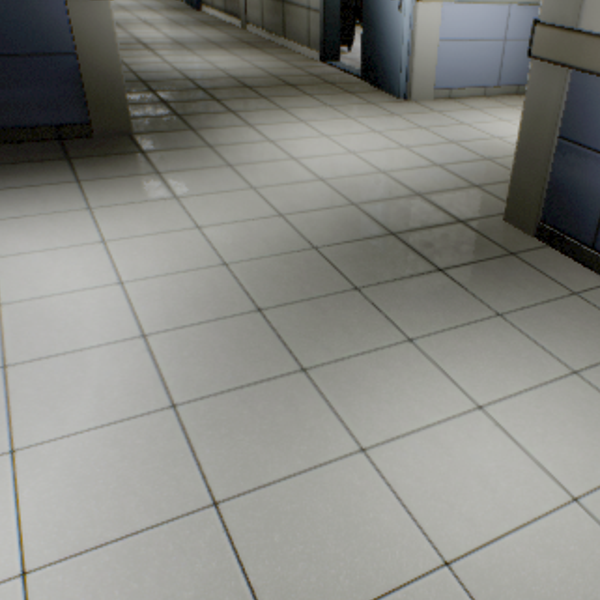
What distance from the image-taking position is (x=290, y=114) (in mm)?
5890

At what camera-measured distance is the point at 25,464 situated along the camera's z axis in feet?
6.65

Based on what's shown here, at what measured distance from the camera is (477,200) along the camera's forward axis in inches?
157

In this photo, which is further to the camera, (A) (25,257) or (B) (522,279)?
(A) (25,257)

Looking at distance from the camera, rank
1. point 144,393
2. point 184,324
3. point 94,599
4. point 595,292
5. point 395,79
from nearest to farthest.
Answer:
point 94,599
point 144,393
point 184,324
point 595,292
point 395,79

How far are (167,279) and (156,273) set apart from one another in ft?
0.28

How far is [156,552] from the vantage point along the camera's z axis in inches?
67.1

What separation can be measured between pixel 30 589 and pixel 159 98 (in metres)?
5.45

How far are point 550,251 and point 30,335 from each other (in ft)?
8.70

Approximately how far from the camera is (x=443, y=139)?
17.3 ft

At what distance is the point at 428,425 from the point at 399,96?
5113mm

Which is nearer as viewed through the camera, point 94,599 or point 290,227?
point 94,599

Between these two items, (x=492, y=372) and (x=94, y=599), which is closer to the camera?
(x=94, y=599)

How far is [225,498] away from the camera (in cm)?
186

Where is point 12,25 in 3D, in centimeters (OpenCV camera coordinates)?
(-191, -187, 461)

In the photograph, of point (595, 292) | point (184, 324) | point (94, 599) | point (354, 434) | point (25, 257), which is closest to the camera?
point (94, 599)

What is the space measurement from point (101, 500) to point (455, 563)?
3.47 ft

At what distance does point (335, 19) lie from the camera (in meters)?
8.09

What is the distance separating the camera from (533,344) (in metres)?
2.50

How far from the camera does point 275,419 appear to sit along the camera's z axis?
2.15m

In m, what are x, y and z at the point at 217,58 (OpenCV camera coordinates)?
(-0.99, -3.15, 8.33)

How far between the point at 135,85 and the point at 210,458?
5.70 meters

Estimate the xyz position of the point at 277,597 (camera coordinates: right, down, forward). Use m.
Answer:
(-0.05, 0.78, 1.56)
